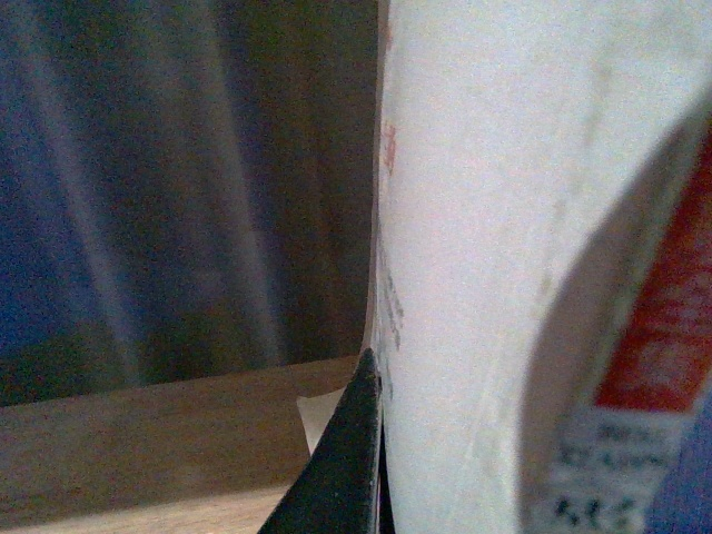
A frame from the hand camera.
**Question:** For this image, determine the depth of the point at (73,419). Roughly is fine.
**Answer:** 32 centimeters

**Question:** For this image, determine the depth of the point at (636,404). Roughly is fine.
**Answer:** 7 centimeters

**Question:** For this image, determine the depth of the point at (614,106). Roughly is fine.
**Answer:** 6 centimeters

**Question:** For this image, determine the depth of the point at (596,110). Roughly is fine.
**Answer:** 6 centimeters

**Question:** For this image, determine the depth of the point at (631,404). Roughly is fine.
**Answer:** 7 centimeters

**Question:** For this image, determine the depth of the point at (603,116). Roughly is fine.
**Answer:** 6 centimeters

